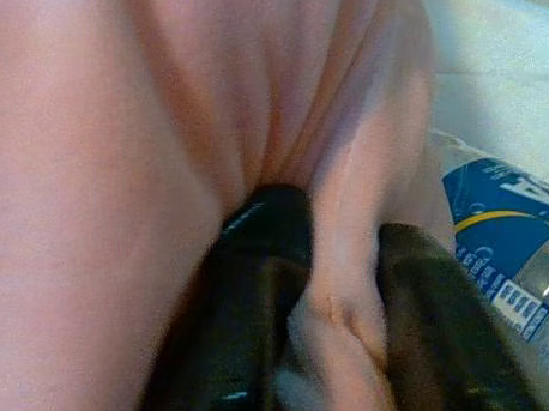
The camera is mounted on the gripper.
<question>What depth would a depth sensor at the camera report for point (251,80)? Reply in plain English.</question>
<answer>It's 74mm away.</answer>
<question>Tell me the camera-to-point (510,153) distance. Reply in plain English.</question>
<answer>About 200mm from the camera.</answer>
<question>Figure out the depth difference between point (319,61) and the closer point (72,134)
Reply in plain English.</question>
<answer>26mm more distance.</answer>
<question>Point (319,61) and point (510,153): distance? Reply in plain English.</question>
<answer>I get 148mm.</answer>
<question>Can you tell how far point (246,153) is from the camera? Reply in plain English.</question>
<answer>The camera is 80mm from point (246,153).</answer>
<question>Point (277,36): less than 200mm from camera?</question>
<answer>yep</answer>
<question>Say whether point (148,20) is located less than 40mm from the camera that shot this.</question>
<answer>nope</answer>
